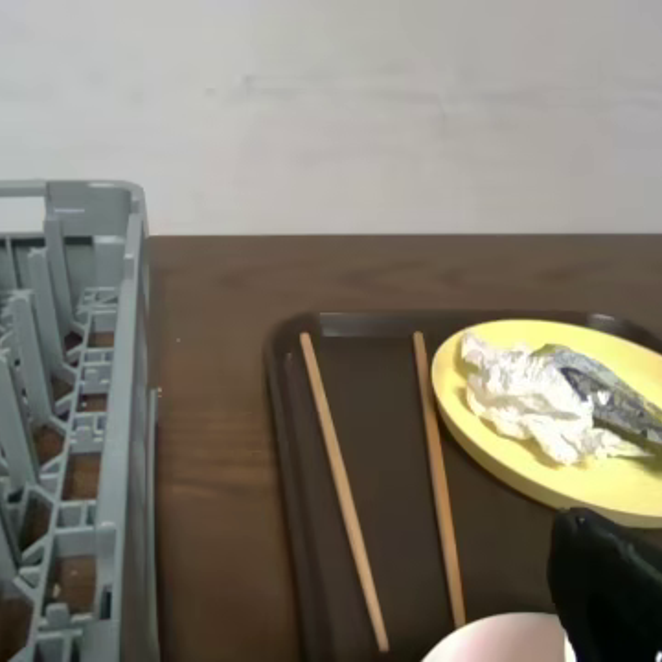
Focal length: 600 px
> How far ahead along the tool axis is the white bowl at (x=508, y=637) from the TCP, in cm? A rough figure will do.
roughly 7 centimeters
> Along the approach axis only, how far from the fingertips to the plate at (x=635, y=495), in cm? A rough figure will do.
roughly 18 centimeters
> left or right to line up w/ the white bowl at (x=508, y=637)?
right
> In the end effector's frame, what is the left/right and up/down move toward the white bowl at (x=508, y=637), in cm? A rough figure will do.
9 centimeters to the right, 12 centimeters down
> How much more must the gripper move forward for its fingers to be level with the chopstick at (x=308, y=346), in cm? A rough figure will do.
roughly 31 centimeters
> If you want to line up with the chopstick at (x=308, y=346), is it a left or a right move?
right
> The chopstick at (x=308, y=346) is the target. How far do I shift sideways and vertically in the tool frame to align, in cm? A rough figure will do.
3 centimeters to the right, 13 centimeters down
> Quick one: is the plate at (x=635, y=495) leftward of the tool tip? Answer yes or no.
no
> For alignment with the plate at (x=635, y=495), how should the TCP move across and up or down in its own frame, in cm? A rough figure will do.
20 centimeters to the right, 15 centimeters down
